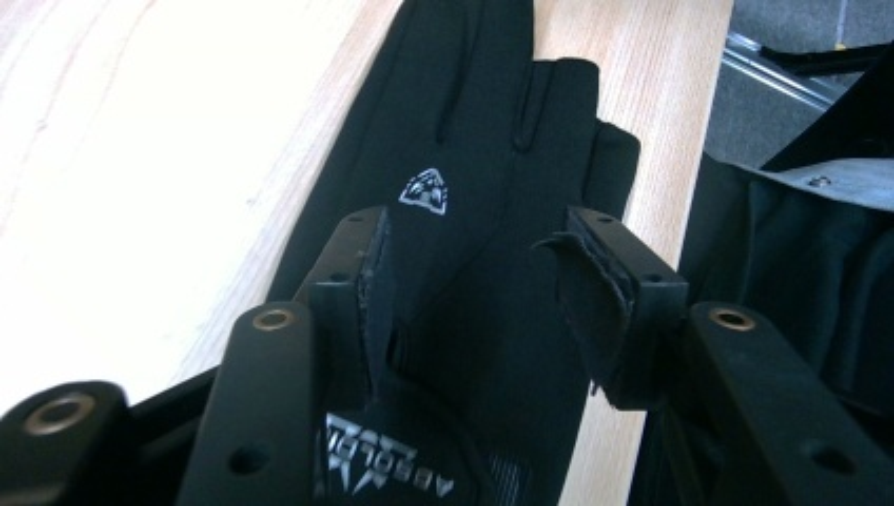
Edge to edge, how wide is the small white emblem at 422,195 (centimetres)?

1.2 cm

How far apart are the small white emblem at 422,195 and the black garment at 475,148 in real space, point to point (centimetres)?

2.7 cm

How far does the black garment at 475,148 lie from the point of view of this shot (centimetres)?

16.0 cm

